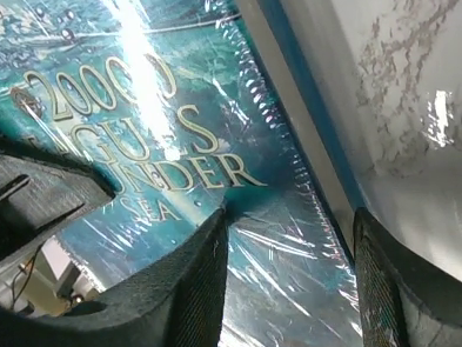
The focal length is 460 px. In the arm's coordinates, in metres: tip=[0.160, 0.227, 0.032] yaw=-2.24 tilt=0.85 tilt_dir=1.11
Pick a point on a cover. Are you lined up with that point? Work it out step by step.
Cover: at (87, 35)
Where the gripper would land, going straight down: (289, 215)
Offset right in the picture ≈ -0.065 m
Offset up in the picture ≈ 0.045 m
Picture right, in the arm's axes = (cos(yaw), sin(yaw)) = (cos(-2.24), sin(-2.24)) = (-0.620, -0.784)
Picture up, in the arm's axes = (-sin(yaw), cos(yaw)) = (0.784, -0.620)
Move = offset right × picture right + offset up × picture up = -0.065 × (-0.620, -0.784) + 0.045 × (0.784, -0.620) = (0.076, 0.023) m
Goal = tip + move = (0.160, 0.227) + (0.076, 0.023) = (0.236, 0.250) m
Distance to move = √(0.076² + 0.023²) = 0.079 m
Lined up (within 0.02 m)? 0.079 ≥ 0.02, so no
